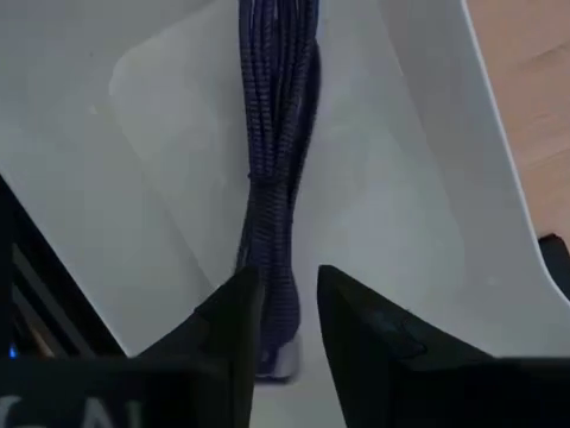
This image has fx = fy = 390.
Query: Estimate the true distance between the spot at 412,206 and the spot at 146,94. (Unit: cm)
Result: around 14.2 cm
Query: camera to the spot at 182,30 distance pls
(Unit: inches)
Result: around 6.4 in
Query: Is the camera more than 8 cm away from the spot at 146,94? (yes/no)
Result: yes
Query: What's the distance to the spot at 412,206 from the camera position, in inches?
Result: around 8.0 in
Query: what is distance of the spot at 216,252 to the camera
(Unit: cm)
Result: around 19.7 cm
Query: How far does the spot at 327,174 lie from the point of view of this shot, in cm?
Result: around 19.2 cm
